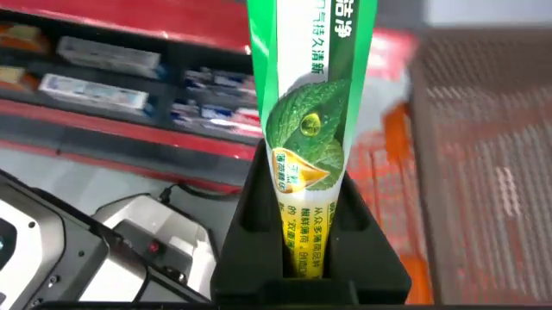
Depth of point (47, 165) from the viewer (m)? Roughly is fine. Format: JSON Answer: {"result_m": 1.06}
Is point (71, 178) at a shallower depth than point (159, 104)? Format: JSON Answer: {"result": false}
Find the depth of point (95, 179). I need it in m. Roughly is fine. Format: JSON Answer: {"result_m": 1.05}
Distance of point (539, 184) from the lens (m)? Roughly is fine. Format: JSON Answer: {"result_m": 0.36}
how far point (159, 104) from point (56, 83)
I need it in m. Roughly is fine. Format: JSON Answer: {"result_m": 0.21}
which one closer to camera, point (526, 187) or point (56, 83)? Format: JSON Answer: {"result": "point (526, 187)"}
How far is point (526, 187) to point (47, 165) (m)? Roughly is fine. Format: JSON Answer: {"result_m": 1.37}
